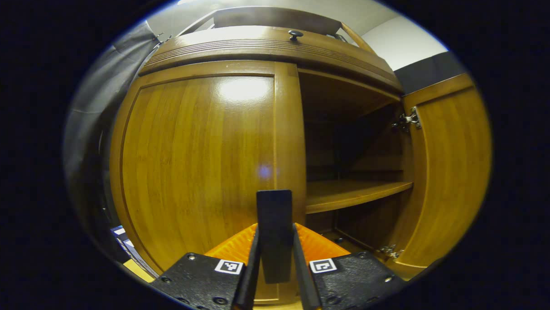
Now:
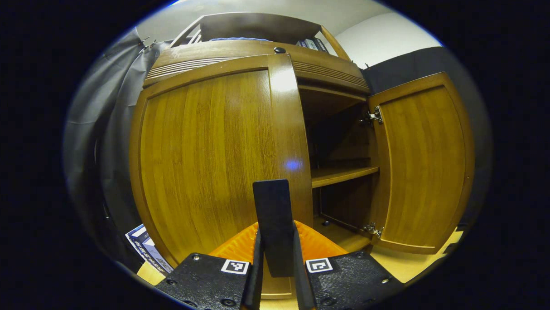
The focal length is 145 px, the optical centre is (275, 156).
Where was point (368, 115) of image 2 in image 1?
[403, 119]
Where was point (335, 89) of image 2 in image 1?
[365, 82]
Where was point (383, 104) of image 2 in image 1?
[420, 105]
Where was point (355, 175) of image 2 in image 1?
[387, 192]
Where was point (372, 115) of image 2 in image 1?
[408, 117]
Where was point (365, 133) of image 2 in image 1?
[398, 140]
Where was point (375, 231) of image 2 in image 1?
[392, 253]
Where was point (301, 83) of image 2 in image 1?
[324, 70]
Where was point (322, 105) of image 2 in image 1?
[350, 103]
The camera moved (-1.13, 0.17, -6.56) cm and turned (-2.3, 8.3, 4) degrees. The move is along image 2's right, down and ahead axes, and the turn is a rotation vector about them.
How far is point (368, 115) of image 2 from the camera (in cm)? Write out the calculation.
Match in image 1: (403, 119)
Lens distortion: too large to triangulate
Depth ~ 29.8 cm
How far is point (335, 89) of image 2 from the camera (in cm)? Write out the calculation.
Match in image 1: (365, 82)
Lens distortion: too large to triangulate
Depth ~ 26.3 cm
